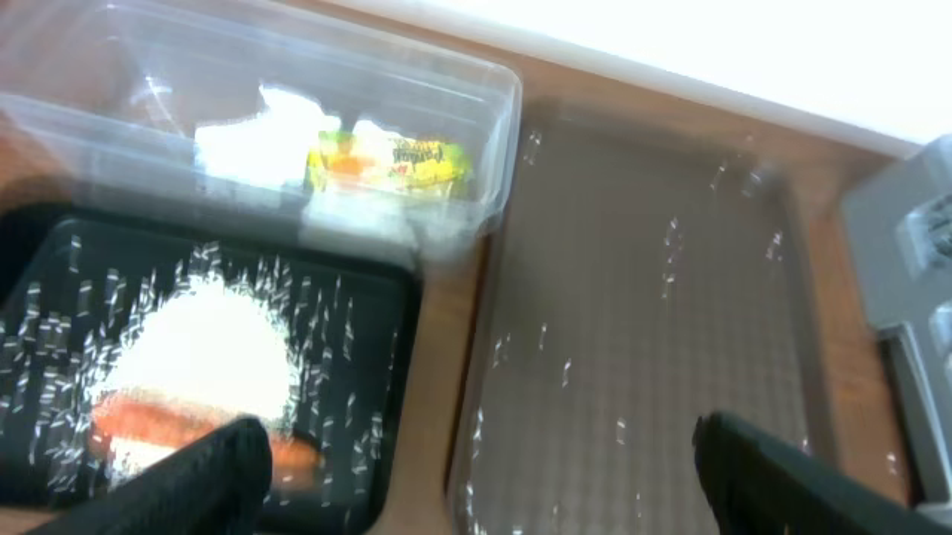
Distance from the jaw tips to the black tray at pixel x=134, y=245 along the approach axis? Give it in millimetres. That'd be 240 millimetres.
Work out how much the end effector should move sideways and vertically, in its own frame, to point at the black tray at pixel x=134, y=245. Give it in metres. Move 0.245 metres to the left and 0.062 metres down.
